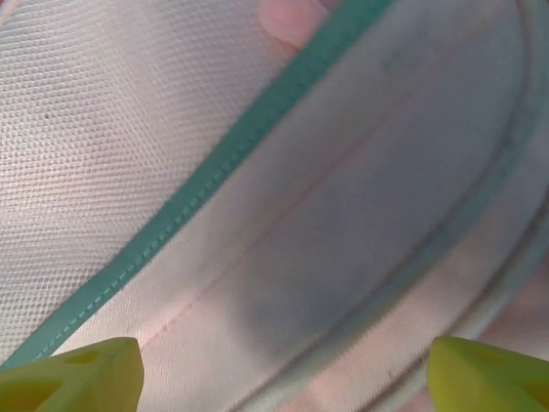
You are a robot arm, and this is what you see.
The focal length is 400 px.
Quick one: depth of the surface at (33, 384)? No need to be exact. Reply in plain English.
Somewhere near 7 cm.
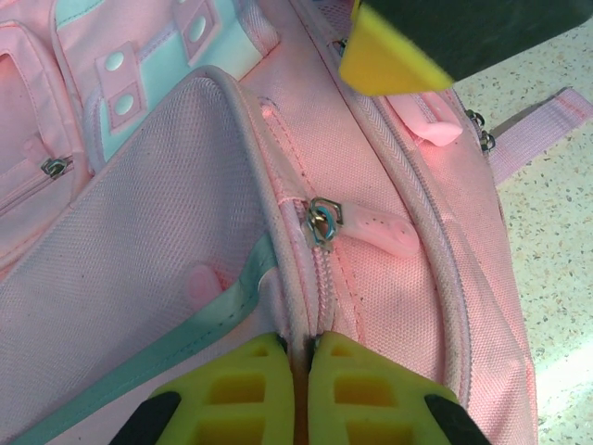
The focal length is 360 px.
Quick one: depth of the surface at (532, 384)? No need to be exact. Reply in plain English.
Somewhere near 12 cm.
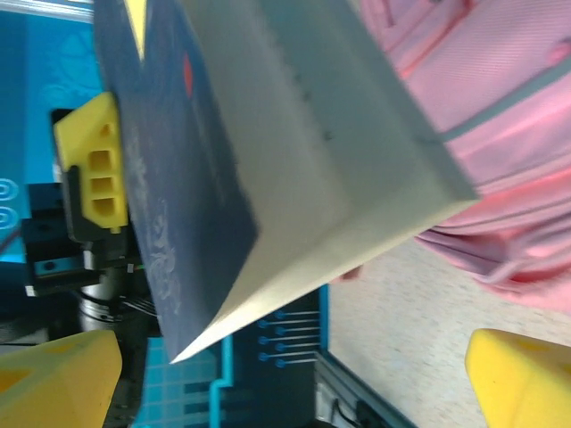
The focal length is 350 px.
Quick one: depth of the surface at (537, 188)? No need to be exact. Reply in plain English.
Somewhere near 23 cm.
